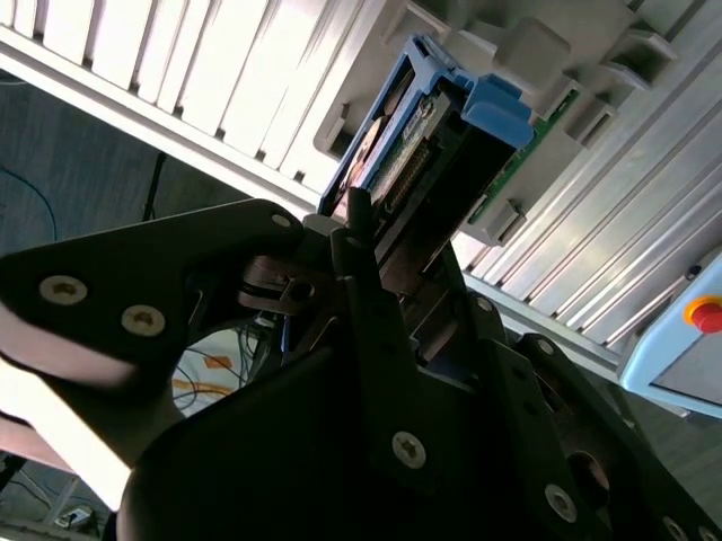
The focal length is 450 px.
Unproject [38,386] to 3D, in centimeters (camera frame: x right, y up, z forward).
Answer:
(-4.7, -1.7, 6.5)

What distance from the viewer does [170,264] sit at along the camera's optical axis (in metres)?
0.082

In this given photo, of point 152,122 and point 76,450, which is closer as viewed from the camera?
point 76,450

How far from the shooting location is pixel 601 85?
0.356 meters

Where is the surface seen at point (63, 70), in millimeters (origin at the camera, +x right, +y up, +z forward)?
(-251, 168, 375)

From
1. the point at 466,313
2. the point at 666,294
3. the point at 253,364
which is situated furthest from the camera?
the point at 253,364

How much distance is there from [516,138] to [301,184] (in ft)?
1.081

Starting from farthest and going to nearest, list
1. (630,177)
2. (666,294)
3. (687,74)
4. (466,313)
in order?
(666,294) → (630,177) → (687,74) → (466,313)

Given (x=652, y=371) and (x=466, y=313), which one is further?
(x=652, y=371)

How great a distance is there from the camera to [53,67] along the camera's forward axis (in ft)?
1.228

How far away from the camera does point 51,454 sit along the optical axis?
0.079 meters

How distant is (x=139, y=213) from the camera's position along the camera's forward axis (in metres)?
1.381

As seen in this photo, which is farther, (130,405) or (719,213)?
(719,213)

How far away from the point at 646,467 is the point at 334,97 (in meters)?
0.352

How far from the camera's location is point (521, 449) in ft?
0.248

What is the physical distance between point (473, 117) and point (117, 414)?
0.098m

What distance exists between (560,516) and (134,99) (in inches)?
17.02

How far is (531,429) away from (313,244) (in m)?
0.066

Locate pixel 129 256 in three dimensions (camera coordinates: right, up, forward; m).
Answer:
(-0.041, 0.002, 0.079)

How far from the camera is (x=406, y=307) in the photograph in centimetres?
14.2

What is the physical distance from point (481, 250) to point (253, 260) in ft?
1.259

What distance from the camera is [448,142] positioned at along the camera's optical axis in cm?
12.2

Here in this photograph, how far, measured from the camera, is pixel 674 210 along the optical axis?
421mm
